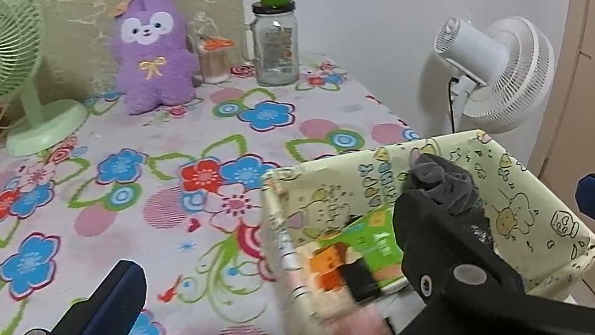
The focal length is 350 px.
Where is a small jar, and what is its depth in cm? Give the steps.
Position in the image: (275, 27)
Endpoints: (253, 44), (296, 42)
Apparent span = sqrt((296 - 253)^2 + (44 - 42)^2) = 43 px
Actual span: about 7.1 cm
Distance = focal length * actual span / apparent span = 350 * 7.1 / 43 = 57.8 cm
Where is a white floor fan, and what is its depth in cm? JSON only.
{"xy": [504, 63], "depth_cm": 64.3}
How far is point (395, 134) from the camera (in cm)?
45.4
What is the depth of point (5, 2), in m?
0.314
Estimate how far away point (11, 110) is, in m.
0.572
